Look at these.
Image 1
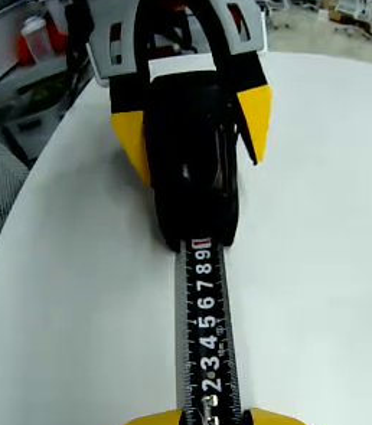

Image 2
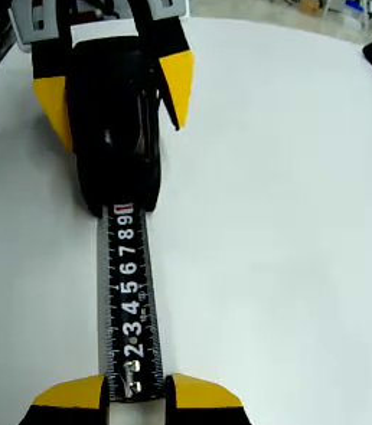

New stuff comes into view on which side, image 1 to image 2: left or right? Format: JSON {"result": "right"}
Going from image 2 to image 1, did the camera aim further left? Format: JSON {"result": "yes"}
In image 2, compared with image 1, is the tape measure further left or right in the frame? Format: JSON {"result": "left"}
